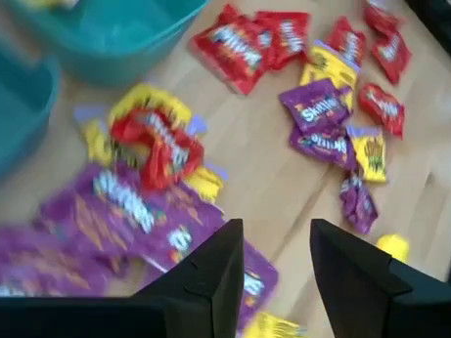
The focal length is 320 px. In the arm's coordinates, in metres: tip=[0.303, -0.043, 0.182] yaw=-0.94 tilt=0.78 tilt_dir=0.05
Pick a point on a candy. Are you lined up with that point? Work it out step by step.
Candy: pixel (367, 138)
Where the gripper would land if lowered straight down: (154, 255)
Offset right in the picture ~ 0.246 m
Offset up in the picture ~ 0.147 m
Picture right, in the arm's axes = (cos(yaw), sin(yaw)) = (cos(-0.94), sin(-0.94)) = (0.590, -0.808)
Picture up, in the arm's axes = (-sin(yaw), cos(yaw)) = (0.808, 0.590)
Move = offset right * picture right + offset up * picture up = 0.246 * (0.590, -0.808) + 0.147 * (0.808, 0.590) = (0.264, -0.112) m
New position = tip + move = (0.303, -0.043) + (0.264, -0.112) = (0.567, -0.155) m
Distance to move = sqrt(0.264**2 + (-0.112)**2) = 0.287 m
Lined up (within 0.02 m)? 0.287 >= 0.02, so no
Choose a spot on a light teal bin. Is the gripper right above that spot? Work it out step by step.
Light teal bin: pixel (111, 37)
Where the gripper would land if lowered straight down: (154, 255)
Offset right in the picture ~ -0.057 m
Offset up in the picture ~ 0.195 m
Picture right, in the arm's axes = (cos(yaw), sin(yaw)) = (cos(-0.94), sin(-0.94)) = (0.590, -0.808)
Picture up, in the arm's axes = (-sin(yaw), cos(yaw)) = (0.808, 0.590)
Move = offset right * picture right + offset up * picture up = -0.057 * (0.590, -0.808) + 0.195 * (0.808, 0.590) = (0.124, 0.161) m
New position = tip + move = (0.303, -0.043) + (0.124, 0.161) = (0.427, 0.118) m
Distance to move = sqrt(0.124**2 + 0.161**2) = 0.203 m
Lined up (within 0.02 m)? 0.203 >= 0.02, so no
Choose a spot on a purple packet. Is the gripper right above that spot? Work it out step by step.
Purple packet: pixel (360, 215)
Where the gripper would land if lowered straight down: (154, 255)
Offset right in the picture ~ 0.224 m
Offset up in the picture ~ 0.048 m
Picture right, in the arm's axes = (cos(yaw), sin(yaw)) = (cos(-0.94), sin(-0.94)) = (0.590, -0.808)
Picture up, in the arm's axes = (-sin(yaw), cos(yaw)) = (0.808, 0.590)
Move = offset right * picture right + offset up * picture up = 0.224 * (0.590, -0.808) + 0.048 * (0.808, 0.590) = (0.171, -0.153) m
New position = tip + move = (0.303, -0.043) + (0.171, -0.153) = (0.474, -0.196) m
Distance to move = sqrt(0.171**2 + (-0.153)**2) = 0.229 m
Lined up (within 0.02 m)? 0.229 >= 0.02, so no
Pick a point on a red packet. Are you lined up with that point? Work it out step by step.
Red packet: pixel (380, 105)
Where the gripper would land if lowered straight down: (154, 255)
Offset right in the picture ~ 0.278 m
Offset up in the picture ~ 0.201 m
Picture right, in the arm's axes = (cos(yaw), sin(yaw)) = (cos(-0.94), sin(-0.94)) = (0.590, -0.808)
Picture up, in the arm's axes = (-sin(yaw), cos(yaw)) = (0.808, 0.590)
Move = offset right * picture right + offset up * picture up = 0.278 * (0.590, -0.808) + 0.201 * (0.808, 0.590) = (0.326, -0.106) m
New position = tip + move = (0.303, -0.043) + (0.326, -0.106) = (0.629, -0.149) m
Distance to move = sqrt(0.326**2 + (-0.106)**2) = 0.343 m
Lined up (within 0.02 m)? 0.343 >= 0.02, so no
